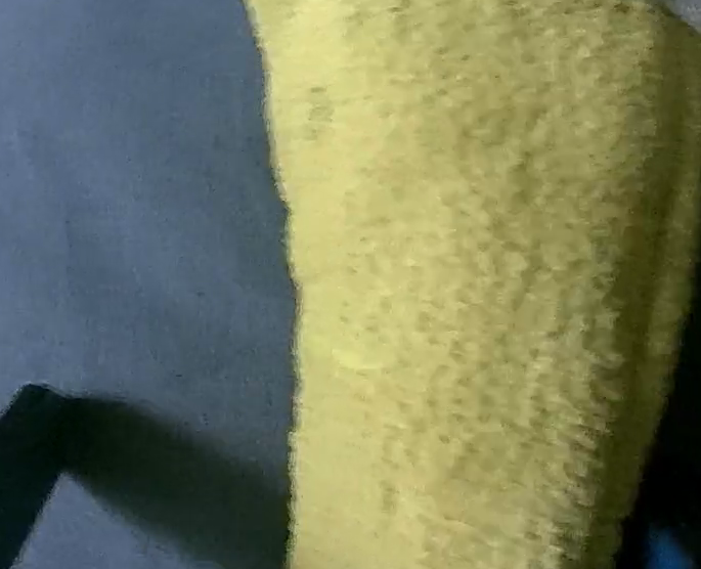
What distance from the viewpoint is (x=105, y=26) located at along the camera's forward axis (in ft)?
0.41

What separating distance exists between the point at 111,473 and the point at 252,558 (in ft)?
0.10

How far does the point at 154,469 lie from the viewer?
0.366ft

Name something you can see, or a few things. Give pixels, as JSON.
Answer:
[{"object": "folded yellow towel", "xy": [478, 245]}]

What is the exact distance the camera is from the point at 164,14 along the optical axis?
0.12m

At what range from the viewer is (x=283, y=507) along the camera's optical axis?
0.11 meters

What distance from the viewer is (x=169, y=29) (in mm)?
123

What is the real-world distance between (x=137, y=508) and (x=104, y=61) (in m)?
0.09

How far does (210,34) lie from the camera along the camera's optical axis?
0.12m

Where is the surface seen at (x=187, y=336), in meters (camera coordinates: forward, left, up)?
(0.114, 0.030, -0.010)

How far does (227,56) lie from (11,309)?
0.07 m

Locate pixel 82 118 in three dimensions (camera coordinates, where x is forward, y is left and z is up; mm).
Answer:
(122, 57, 35)

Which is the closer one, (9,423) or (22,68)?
(9,423)

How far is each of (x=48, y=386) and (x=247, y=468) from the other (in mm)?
44

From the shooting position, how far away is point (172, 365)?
11.4 cm

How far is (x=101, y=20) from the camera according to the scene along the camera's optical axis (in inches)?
4.92
